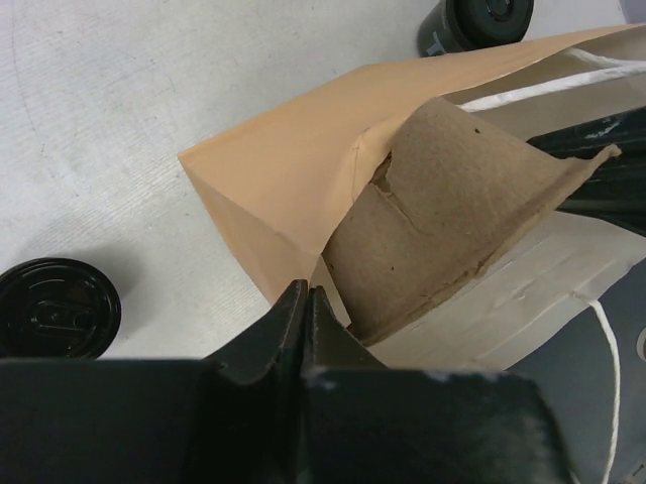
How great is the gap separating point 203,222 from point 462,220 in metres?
0.345

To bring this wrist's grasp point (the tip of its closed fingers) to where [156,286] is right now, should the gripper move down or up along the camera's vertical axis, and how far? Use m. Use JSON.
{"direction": "down", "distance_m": 0.024}

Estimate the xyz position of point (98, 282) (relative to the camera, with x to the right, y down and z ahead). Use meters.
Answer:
(-0.181, 0.030, 0.320)

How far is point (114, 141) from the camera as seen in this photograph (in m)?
0.381

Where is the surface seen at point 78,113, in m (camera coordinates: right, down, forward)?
(-0.229, -0.126, 0.371)

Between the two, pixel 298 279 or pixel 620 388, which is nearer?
pixel 298 279

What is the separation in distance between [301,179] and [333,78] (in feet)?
1.033

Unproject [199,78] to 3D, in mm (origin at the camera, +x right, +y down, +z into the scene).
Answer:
(-122, -169, 396)

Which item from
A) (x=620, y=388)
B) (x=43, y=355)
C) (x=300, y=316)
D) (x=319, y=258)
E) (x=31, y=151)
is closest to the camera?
(x=300, y=316)

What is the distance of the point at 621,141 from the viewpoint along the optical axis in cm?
10.5

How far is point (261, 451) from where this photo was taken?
0.063 metres

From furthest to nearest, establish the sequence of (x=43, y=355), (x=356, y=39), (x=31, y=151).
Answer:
(x=356, y=39)
(x=31, y=151)
(x=43, y=355)

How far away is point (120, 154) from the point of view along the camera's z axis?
0.384m

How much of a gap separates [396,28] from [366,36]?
0.124ft

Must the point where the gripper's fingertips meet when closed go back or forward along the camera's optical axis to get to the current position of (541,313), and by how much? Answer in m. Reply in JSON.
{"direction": "forward", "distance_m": 0.087}

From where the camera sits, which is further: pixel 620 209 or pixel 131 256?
pixel 131 256

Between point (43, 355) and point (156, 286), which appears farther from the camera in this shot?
point (156, 286)

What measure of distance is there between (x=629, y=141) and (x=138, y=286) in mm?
405

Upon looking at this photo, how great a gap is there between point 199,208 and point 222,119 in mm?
94

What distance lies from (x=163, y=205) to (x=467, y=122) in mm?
351

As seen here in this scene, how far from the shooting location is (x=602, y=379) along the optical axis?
0.591 metres

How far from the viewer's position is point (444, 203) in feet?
0.365

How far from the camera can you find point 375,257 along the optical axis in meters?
0.126

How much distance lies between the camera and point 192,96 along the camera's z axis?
39.6cm

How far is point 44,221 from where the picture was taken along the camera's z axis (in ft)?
1.222

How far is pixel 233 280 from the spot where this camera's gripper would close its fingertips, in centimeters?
29.1

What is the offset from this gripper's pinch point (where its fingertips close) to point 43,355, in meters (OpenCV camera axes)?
(-0.211, 0.068, 0.156)
